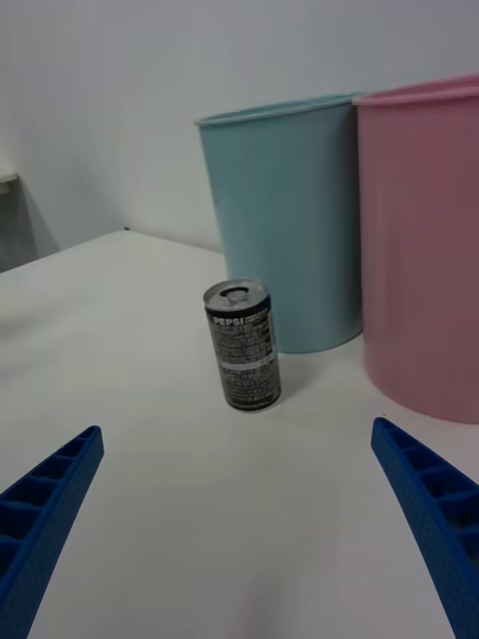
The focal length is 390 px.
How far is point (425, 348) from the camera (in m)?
0.275
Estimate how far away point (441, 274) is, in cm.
24.2
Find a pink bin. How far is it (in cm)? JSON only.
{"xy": [419, 165], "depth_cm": 21.9}
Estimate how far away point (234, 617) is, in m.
0.204
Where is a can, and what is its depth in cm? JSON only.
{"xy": [239, 322], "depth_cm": 29.0}
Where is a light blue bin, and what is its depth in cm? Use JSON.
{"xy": [286, 198], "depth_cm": 31.6}
